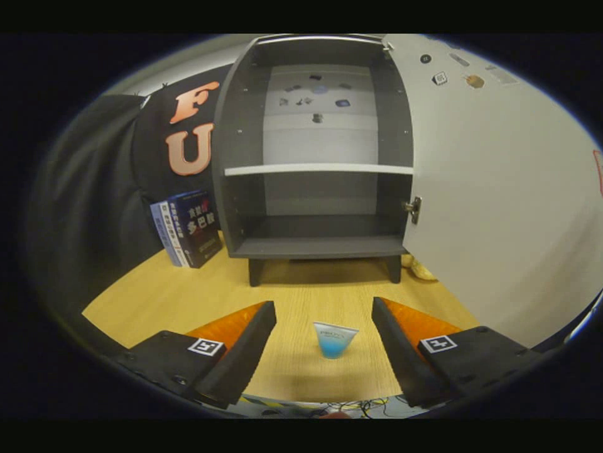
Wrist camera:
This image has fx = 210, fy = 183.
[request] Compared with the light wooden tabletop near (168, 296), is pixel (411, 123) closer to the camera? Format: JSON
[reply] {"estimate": true}
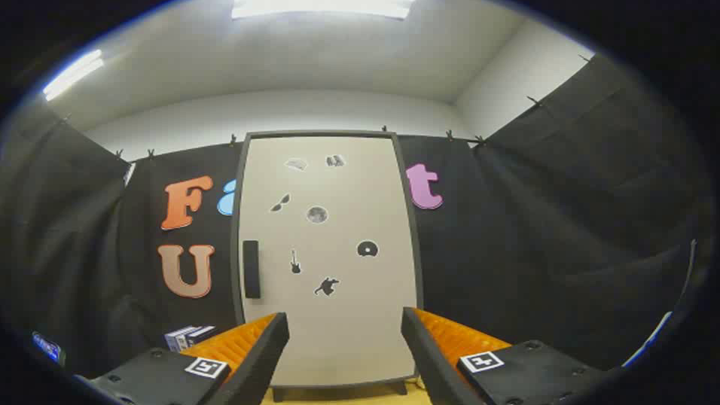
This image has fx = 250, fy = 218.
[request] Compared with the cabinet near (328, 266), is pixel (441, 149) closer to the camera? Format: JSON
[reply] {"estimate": false}
